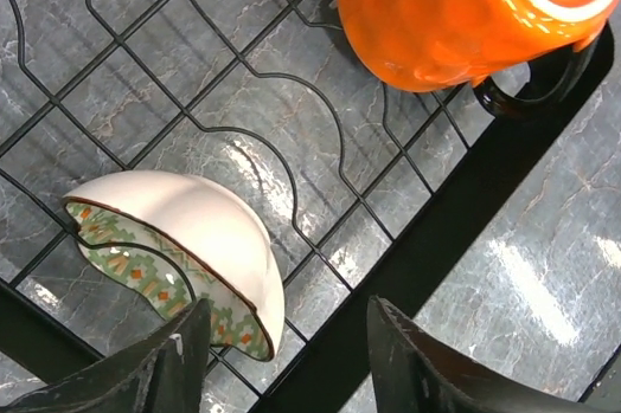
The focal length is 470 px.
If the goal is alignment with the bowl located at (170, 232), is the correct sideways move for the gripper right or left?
left
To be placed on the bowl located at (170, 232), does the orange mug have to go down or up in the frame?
down
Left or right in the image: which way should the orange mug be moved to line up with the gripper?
left
